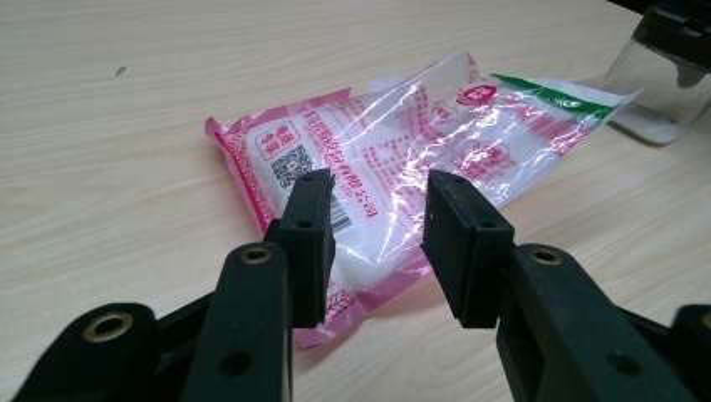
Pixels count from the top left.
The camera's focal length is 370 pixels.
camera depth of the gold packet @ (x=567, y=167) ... Not found.
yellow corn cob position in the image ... Not found.
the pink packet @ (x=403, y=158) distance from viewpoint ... 20.9 centimeters.
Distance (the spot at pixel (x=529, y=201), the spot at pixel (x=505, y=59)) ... 21.6 centimeters.
